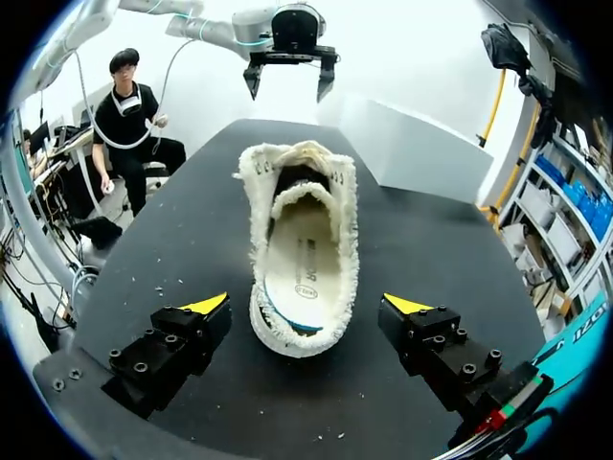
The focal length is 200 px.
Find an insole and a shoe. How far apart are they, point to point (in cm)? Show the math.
Insole: at (303, 268), depth ≈ 15.6 cm
Shoe: at (301, 187), depth ≈ 14.8 cm
Offset across the image ≈ 6.2 cm
Depth offset = 15.6 − 14.8 = 0.8 cm
Total distance = √(offset across the image² + depth offset²) = √(6.2² + 0.8²) = 6.3 cm
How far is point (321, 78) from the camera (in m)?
0.22
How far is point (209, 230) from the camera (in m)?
0.21
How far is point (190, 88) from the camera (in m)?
1.12
